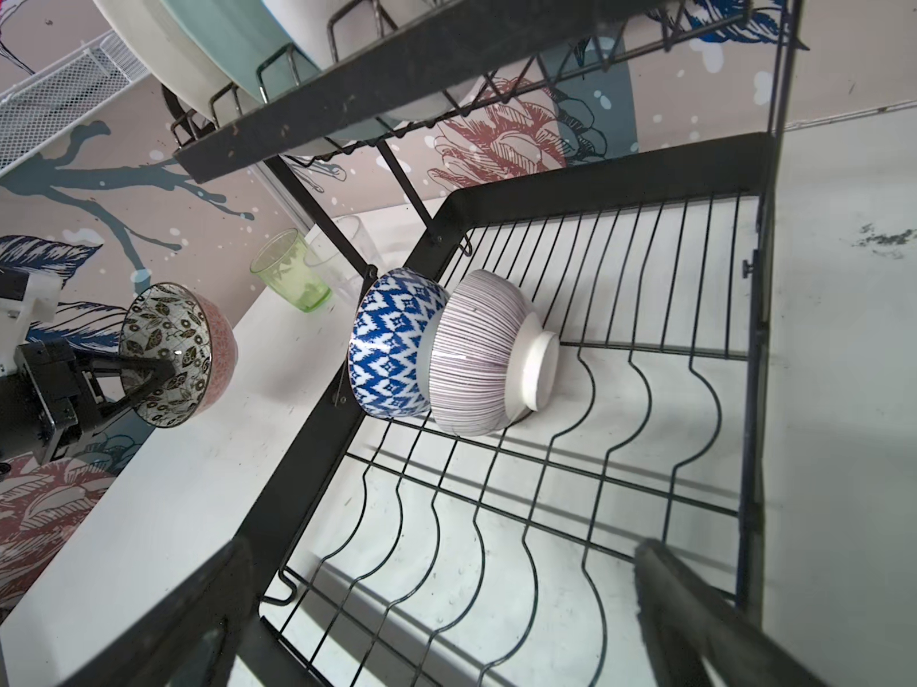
If the robot kept only the right half of the image, would the part of the leaf-patterned bowl seen at [175, 325] still be visible?
A: yes B: no
B
Which side of centre would the leaf-patterned bowl seen at [175, 325] appear on in a copy of this photo wrongly mirrored left-to-right twice, right or left?
A: left B: right
A
